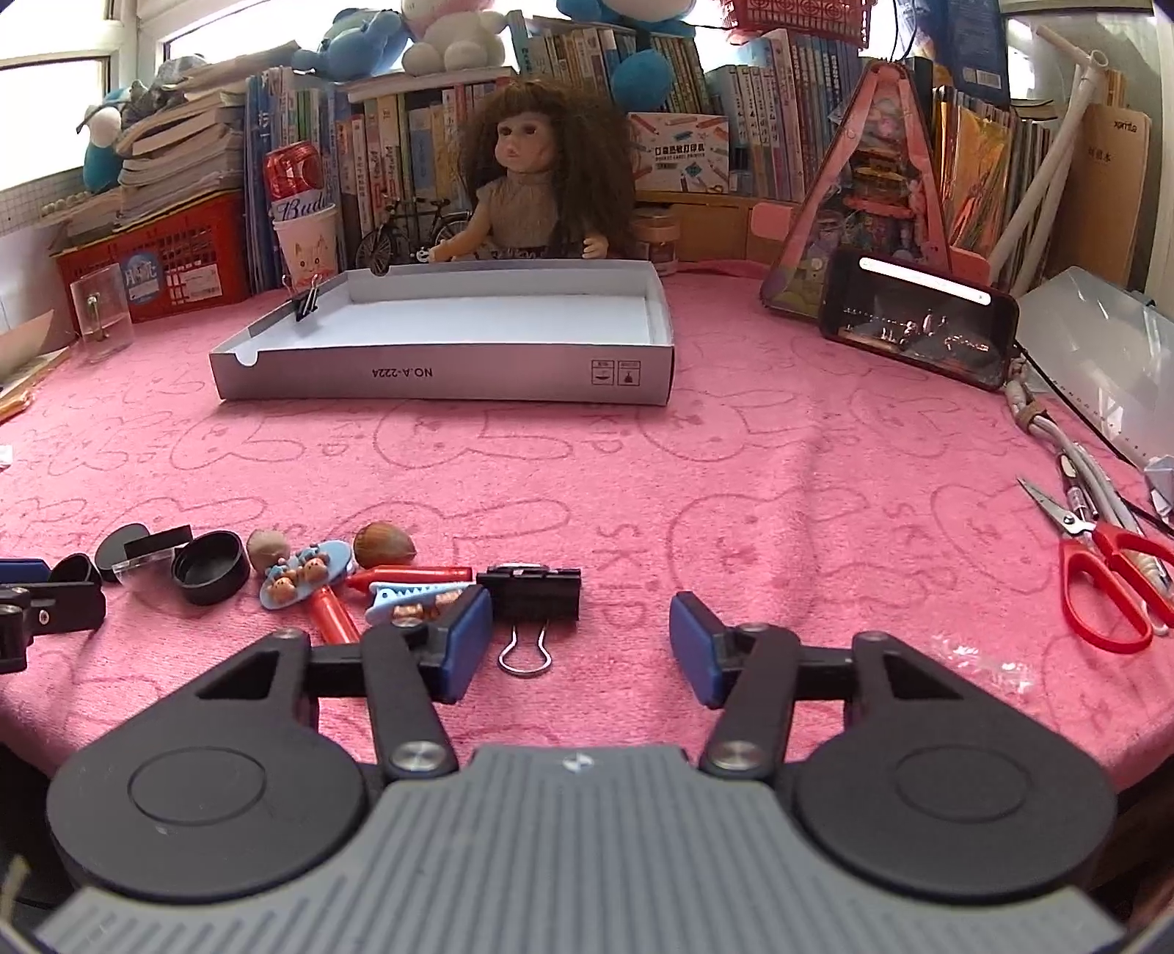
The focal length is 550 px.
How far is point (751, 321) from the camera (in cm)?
44.0
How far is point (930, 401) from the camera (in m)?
0.318
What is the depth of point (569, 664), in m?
0.160
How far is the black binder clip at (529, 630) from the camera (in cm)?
17.4
